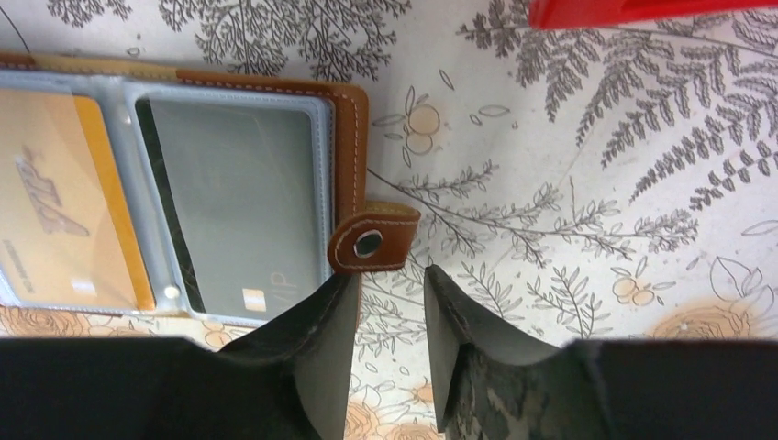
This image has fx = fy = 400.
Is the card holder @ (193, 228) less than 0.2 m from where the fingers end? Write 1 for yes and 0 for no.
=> 1
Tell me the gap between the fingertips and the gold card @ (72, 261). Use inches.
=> Approximately 4.7 in.
